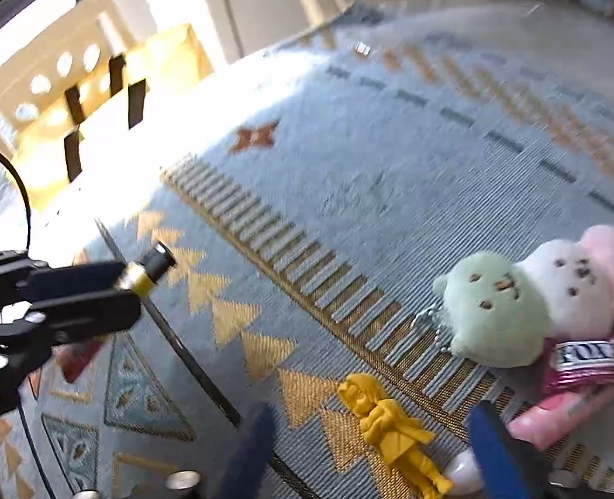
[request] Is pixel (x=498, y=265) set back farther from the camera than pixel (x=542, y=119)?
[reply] nope
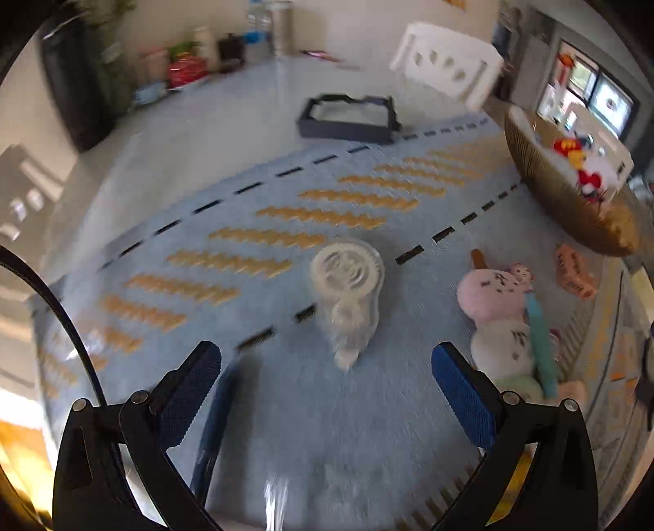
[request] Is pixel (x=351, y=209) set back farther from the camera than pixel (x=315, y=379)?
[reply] yep
